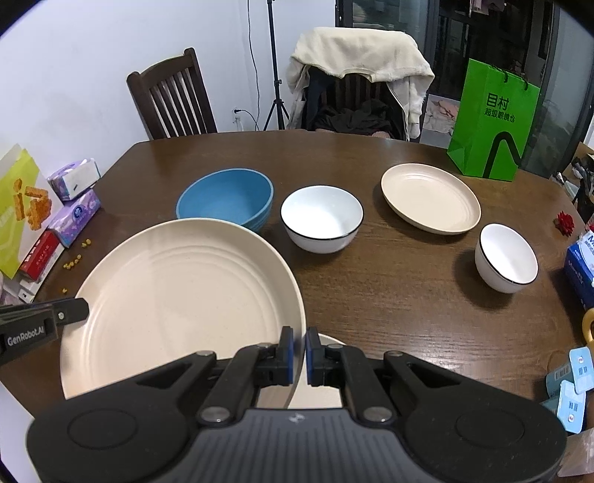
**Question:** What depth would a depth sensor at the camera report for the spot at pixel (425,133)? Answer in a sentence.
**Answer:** That's 222.3 centimeters.

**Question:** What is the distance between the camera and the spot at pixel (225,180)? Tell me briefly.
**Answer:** Approximately 43.7 centimeters.

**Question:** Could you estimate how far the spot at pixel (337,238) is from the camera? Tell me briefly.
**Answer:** About 34.5 centimeters from the camera.

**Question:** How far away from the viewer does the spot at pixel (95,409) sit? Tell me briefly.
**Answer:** 4.6 centimeters or so.

